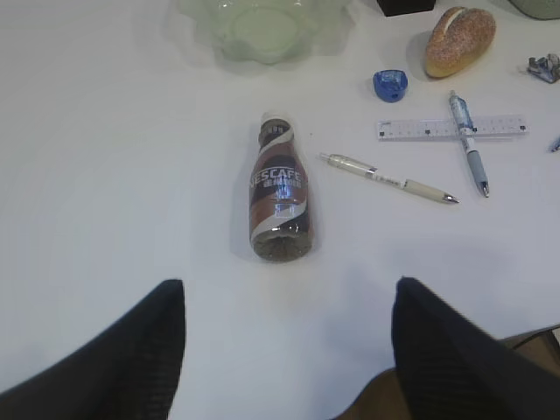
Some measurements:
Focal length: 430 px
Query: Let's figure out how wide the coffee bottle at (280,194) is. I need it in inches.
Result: 2.2
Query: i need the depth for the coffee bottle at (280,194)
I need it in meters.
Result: 0.375
